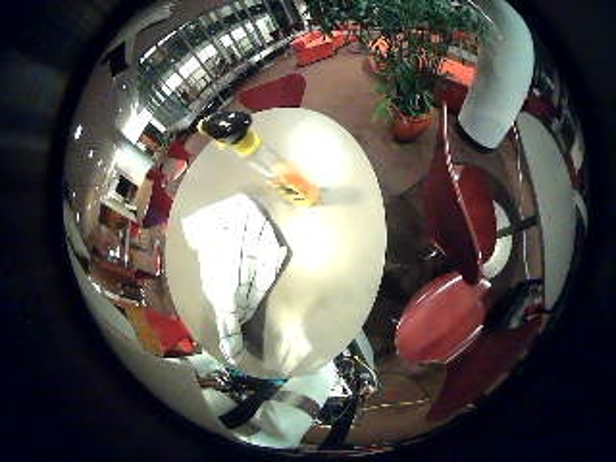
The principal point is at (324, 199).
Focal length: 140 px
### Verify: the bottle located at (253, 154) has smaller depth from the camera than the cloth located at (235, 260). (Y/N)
Y

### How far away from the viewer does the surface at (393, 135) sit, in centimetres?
~130.0 centimetres

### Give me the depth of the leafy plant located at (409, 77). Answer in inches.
~25.8 inches

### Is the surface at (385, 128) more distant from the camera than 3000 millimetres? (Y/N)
N

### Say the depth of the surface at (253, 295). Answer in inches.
~9.6 inches

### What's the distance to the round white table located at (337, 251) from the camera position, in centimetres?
~26.0 centimetres

